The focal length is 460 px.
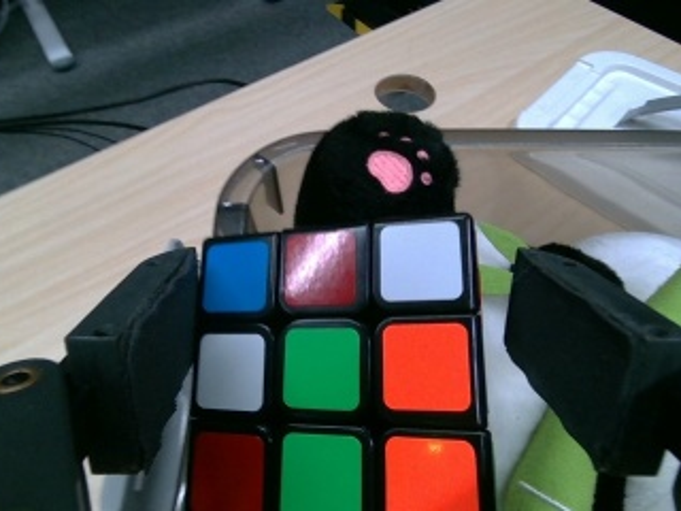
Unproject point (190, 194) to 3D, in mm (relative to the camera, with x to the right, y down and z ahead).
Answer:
(-103, -42, 313)

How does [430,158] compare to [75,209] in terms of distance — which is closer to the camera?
[430,158]

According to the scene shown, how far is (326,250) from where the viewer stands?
0.094 metres

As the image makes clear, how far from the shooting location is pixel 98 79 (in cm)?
136.4

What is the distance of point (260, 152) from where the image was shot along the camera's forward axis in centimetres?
16.1

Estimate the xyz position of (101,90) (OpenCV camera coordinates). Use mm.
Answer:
(-714, -492, 1336)

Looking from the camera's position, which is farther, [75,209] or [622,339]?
[75,209]

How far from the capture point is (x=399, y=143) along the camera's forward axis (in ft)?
0.443

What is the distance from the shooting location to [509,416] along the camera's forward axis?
0.129 meters

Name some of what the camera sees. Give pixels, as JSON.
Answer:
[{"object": "green soft toy", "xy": [660, 309]}]

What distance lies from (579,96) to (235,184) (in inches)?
13.12

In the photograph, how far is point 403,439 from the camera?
81mm

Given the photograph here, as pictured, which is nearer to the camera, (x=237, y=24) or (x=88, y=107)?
(x=88, y=107)

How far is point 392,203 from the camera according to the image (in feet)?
0.430

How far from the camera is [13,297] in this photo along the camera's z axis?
26.3cm

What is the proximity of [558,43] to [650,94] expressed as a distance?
0.093 m

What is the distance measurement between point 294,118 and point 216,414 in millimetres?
307

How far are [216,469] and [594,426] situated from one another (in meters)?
0.066
